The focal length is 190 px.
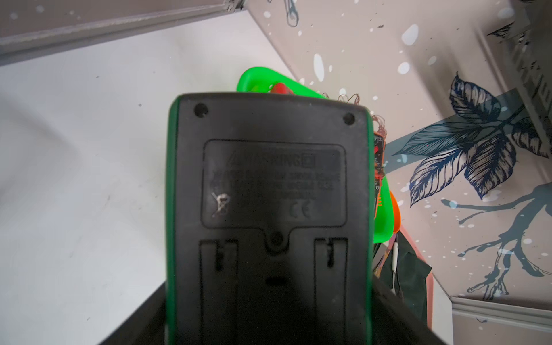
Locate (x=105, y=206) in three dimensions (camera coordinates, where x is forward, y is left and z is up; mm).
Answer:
(229, 198, -42)

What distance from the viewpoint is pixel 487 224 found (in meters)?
0.55

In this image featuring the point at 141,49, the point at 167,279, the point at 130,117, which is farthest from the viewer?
the point at 141,49

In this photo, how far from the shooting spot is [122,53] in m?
0.29

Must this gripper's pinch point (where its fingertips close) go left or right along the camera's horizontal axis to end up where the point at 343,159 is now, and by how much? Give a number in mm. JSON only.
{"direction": "right", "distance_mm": 25}

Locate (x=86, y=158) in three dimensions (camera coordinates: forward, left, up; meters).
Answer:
(0.232, 0.223, 0.011)

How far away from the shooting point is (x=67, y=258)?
201mm

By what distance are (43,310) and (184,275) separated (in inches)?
9.57

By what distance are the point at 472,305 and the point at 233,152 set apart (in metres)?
1.07

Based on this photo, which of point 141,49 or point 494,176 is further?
point 494,176

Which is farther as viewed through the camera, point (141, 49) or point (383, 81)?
point (383, 81)

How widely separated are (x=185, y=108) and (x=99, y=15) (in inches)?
16.76

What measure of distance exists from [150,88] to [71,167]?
0.14m

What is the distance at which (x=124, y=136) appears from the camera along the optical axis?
0.26 m

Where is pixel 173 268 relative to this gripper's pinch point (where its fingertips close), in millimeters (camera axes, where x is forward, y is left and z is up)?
(-33, 32, 20)

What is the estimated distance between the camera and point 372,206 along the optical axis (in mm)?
70

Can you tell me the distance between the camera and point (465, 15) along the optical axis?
0.36 meters

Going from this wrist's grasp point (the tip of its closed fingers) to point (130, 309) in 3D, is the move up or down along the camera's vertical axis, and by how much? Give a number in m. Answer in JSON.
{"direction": "down", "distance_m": 0.099}

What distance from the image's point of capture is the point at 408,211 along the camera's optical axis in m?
0.65

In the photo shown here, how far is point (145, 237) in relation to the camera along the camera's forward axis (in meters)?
0.24

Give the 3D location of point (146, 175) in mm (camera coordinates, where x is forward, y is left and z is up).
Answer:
(263, 171, -9)

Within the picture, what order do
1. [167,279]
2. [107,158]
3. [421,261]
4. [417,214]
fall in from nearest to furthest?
[167,279], [107,158], [421,261], [417,214]

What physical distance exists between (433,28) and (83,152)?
2.044 feet

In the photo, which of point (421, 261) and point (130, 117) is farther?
point (421, 261)

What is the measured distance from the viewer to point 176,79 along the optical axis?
0.33m

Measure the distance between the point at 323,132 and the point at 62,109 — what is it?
1.051 ft

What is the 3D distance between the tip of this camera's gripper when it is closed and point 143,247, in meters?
0.22
